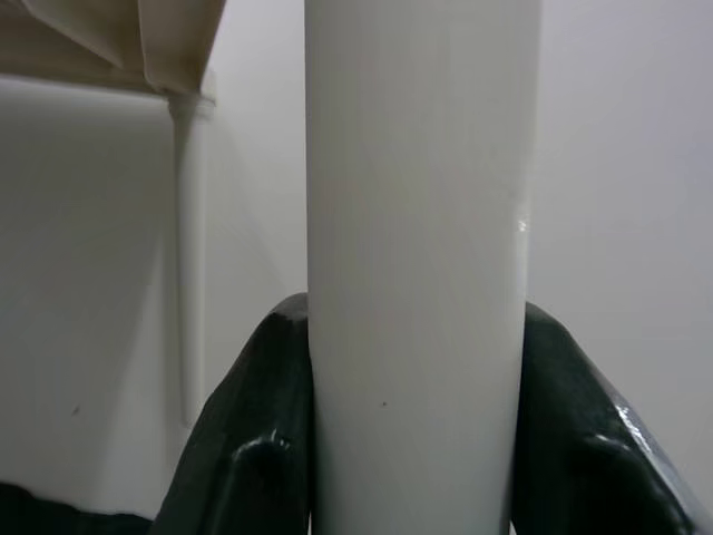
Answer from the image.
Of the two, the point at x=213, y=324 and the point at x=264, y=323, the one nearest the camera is the point at x=264, y=323.
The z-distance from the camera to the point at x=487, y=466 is 6.5 cm.
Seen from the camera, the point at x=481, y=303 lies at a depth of 6.3 cm.
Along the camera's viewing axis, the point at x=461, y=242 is 6.2 cm out.
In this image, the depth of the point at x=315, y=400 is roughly 6.6 cm.
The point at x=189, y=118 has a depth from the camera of 44.5 cm.
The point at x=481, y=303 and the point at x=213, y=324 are 51.9 cm apart.
